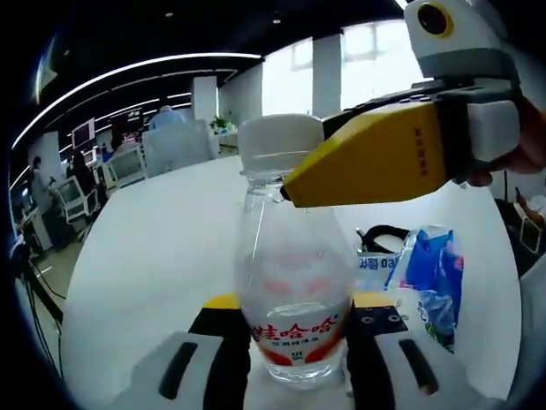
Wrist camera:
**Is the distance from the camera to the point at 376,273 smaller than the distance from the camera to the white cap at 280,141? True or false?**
false

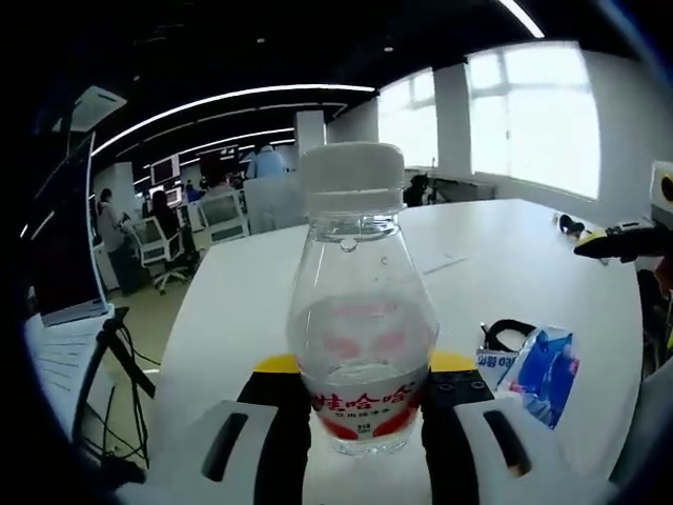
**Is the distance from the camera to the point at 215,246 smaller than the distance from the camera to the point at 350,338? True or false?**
false

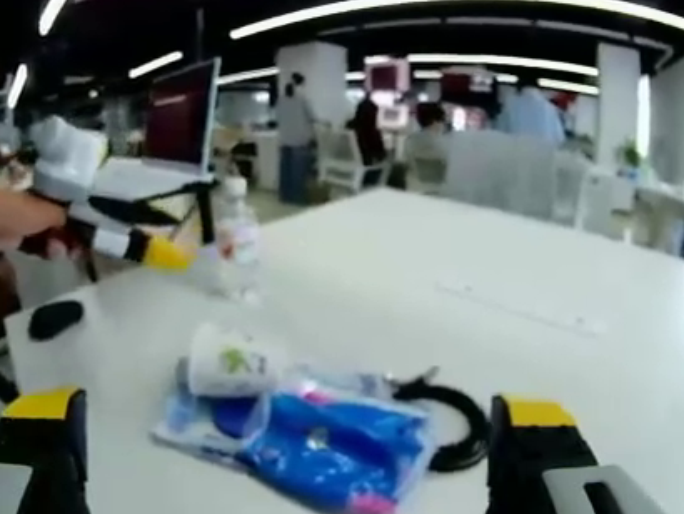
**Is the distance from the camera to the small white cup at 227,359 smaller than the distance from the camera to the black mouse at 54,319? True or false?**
true

